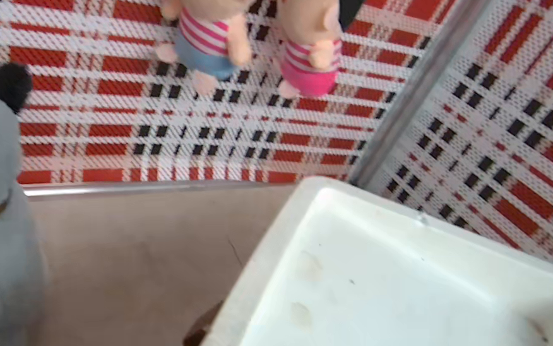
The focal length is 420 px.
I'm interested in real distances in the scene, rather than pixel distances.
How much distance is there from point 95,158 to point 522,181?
2.246 ft

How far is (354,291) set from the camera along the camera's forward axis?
11.00 inches

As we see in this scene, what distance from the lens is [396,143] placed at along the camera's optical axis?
3.146 ft

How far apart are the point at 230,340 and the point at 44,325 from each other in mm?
315

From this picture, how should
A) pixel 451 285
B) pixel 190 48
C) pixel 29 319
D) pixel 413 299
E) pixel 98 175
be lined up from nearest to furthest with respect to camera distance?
1. pixel 413 299
2. pixel 451 285
3. pixel 29 319
4. pixel 190 48
5. pixel 98 175

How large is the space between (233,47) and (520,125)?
536mm

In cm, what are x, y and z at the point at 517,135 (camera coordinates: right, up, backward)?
(37.0, 5.2, -80.6)

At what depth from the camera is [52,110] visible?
533mm

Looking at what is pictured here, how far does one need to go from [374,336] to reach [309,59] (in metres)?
0.39

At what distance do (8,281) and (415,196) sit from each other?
2.563 ft

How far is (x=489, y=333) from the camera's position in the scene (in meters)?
0.30

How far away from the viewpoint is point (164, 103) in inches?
25.09

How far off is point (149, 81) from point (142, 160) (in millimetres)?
140

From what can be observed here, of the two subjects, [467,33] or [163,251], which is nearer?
[163,251]

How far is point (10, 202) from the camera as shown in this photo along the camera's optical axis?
1.147 feet

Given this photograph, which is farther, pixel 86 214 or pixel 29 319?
pixel 86 214

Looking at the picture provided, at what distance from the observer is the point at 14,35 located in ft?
1.47

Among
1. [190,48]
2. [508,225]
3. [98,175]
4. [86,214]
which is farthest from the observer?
[508,225]

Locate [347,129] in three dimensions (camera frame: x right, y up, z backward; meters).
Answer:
(0.128, 0.078, -0.908)

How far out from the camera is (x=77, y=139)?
0.58 meters

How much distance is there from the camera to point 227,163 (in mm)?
799

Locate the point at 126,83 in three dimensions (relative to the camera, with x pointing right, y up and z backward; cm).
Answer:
(-21.1, 11.9, -57.7)

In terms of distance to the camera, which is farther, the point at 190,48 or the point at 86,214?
the point at 86,214
